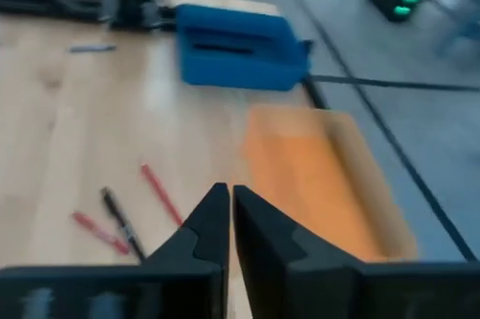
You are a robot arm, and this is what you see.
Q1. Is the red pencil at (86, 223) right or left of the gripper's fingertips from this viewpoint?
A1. left

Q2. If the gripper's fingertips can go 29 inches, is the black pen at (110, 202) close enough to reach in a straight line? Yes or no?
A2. yes

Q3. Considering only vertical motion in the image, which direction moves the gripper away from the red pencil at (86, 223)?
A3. up

